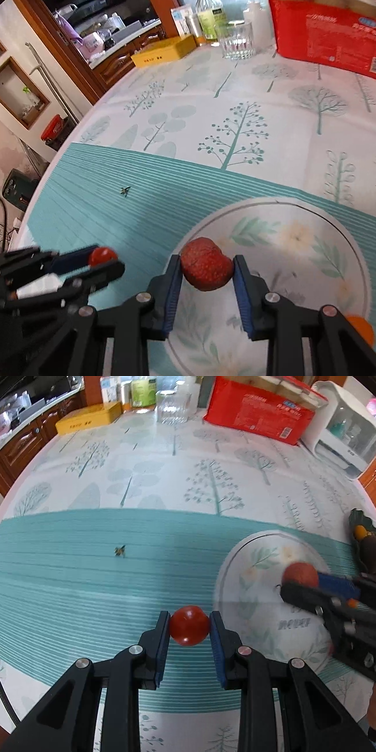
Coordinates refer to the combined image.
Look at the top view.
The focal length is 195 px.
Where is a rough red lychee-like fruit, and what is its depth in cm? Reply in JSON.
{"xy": [206, 268], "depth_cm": 10.4}
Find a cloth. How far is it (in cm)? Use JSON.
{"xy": [295, 232], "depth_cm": 16.5}
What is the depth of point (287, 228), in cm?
16.8
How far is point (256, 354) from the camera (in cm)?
12.9
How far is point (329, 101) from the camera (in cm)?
21.6
